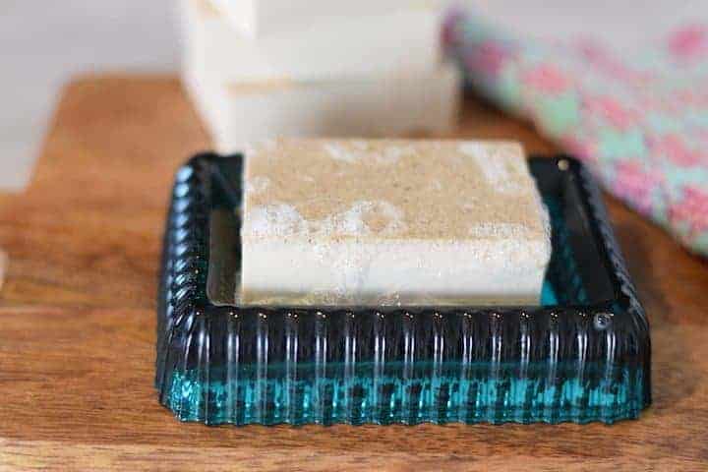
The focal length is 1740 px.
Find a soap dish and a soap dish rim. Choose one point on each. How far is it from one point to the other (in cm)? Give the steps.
Soap dish: pixel (399, 342), depth: about 43.4 cm
Soap dish rim: pixel (203, 310), depth: about 43.6 cm
Difference across the image: about 5.0 cm
Depth difference = 43.6 - 43.4 = 0.2 cm
Straight-line distance = sqrt(difference across the image^2 + depth difference^2) = sqrt(5.0^2 + 0.2^2) = 5.0 cm
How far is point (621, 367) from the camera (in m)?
0.442
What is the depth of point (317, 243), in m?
0.445
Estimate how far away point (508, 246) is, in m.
0.448
